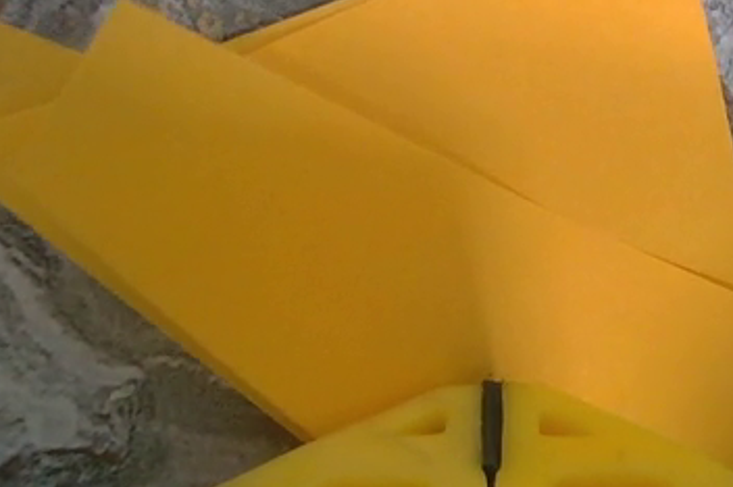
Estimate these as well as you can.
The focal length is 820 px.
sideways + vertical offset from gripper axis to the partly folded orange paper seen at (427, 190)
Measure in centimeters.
0.6 cm left; 2.9 cm up
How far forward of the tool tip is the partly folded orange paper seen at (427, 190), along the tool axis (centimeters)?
0.5 cm
